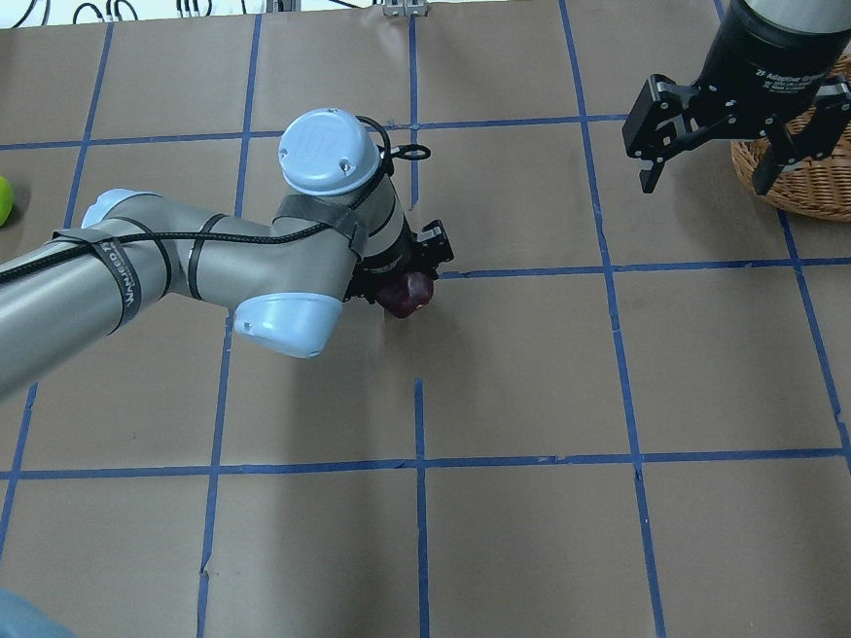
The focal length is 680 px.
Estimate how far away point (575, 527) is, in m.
0.748
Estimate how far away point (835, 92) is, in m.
0.475
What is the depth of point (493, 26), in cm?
104.8
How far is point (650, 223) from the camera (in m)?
0.900
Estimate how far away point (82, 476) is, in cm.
80.0
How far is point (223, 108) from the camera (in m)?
1.023
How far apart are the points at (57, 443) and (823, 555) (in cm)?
87.5
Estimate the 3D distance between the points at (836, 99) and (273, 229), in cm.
42.0
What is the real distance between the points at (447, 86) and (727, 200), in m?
0.422
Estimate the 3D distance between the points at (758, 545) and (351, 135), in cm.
61.3
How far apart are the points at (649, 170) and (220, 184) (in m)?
0.619
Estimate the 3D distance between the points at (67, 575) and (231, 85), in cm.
69.9
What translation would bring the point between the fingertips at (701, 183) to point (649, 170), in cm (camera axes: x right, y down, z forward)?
-5.1, -0.7, -2.0
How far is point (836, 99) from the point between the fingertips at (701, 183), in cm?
11.4
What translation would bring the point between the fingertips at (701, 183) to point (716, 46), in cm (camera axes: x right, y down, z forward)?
-4.2, -7.2, -11.7
